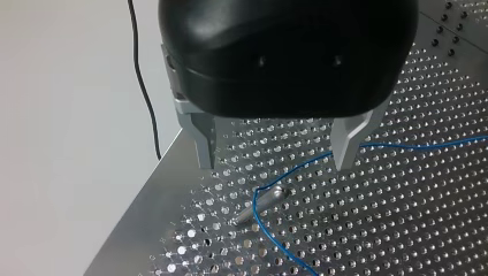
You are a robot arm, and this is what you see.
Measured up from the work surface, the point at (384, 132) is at 0.000 metres.
